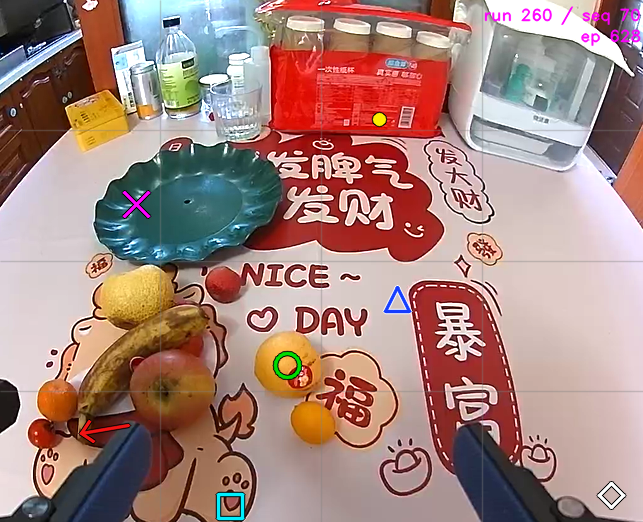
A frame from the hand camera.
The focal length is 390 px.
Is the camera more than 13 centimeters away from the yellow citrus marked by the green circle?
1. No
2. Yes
2
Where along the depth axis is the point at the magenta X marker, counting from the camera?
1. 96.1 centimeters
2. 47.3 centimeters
2
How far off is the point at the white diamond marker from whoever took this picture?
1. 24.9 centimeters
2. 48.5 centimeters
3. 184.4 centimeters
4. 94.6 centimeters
1
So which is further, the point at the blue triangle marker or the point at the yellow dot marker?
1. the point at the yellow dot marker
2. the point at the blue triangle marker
1
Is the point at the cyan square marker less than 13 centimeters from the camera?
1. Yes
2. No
2
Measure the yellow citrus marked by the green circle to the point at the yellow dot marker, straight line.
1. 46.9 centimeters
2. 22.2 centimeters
1
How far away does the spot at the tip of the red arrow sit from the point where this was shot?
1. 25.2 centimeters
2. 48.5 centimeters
1
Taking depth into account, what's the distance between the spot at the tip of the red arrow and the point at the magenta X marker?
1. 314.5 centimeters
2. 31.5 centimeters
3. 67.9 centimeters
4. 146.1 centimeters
2
